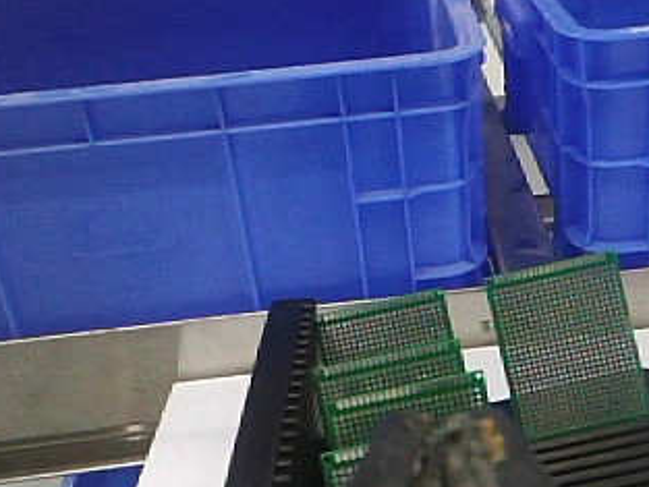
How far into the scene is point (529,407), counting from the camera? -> That's 0.436 m.
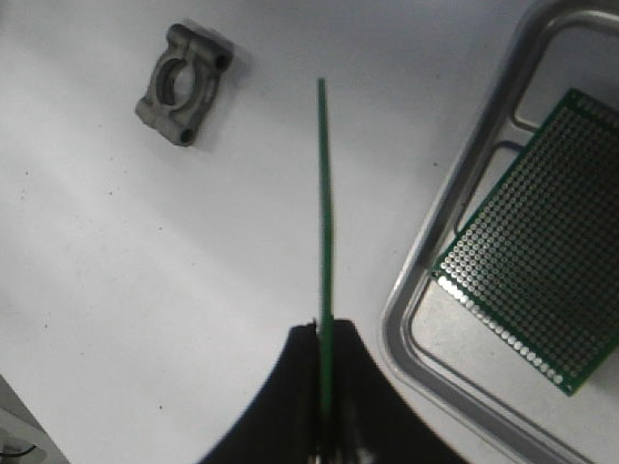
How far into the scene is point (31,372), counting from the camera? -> That's 0.362 m.
